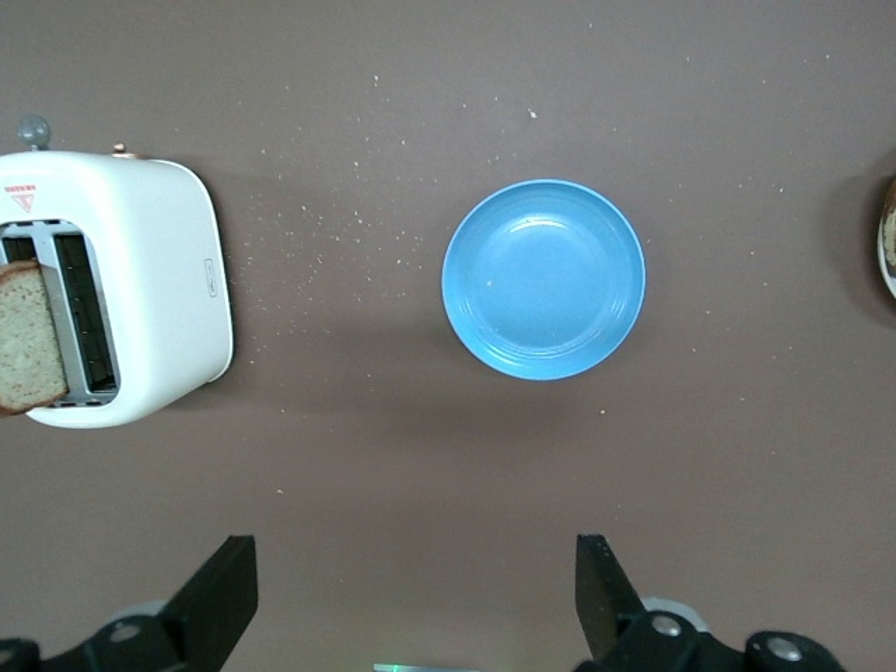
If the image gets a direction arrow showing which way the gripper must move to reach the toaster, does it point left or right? Left
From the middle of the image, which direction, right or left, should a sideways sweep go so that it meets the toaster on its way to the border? Left
